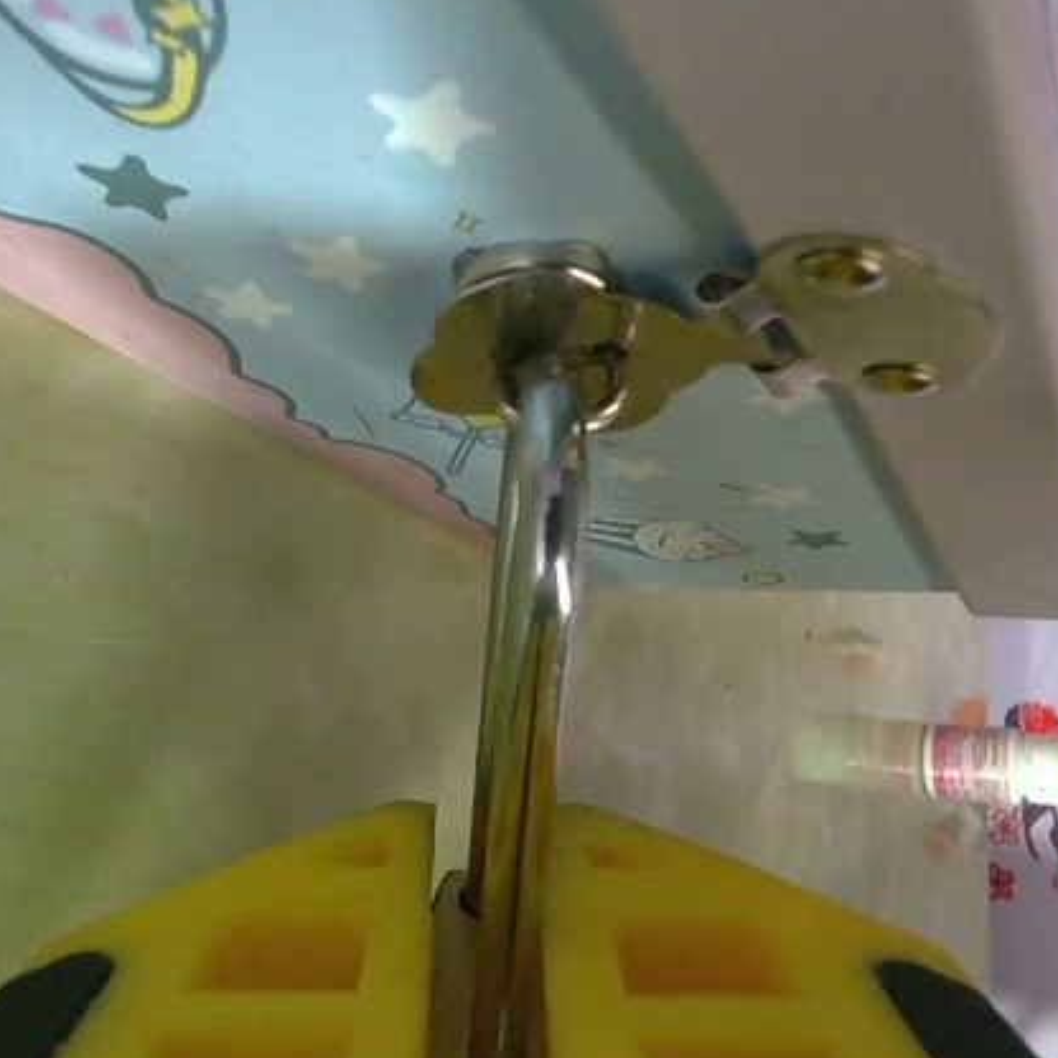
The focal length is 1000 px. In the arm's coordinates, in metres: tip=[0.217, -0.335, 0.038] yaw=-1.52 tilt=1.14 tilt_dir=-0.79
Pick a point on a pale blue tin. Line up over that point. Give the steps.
Pale blue tin: at (47, 151)
Going straight down, the gripper lands at: (295, 769)
Error right in the picture: about -0.050 m
Error up in the picture: about 0.045 m
Picture right, in the arm's axes = (cos(yaw), sin(yaw)) = (cos(-1.52), sin(-1.52)) = (0.051, -0.999)
Picture up, in the arm's axes = (-sin(yaw), cos(yaw)) = (0.999, 0.051)
Move = error right * picture right + error up * picture up = -0.050 * (0.051, -0.999) + 0.045 * (0.999, 0.051) = (0.042, 0.052) m
Goal = tip + move = (0.217, -0.335) + (0.042, 0.052) = (0.259, -0.283) m
Distance to move = sqrt(0.042^2 + 0.052^2) = 0.067 m
Lined up before moving (within 0.02 m)? 0.067 >= 0.02, so no
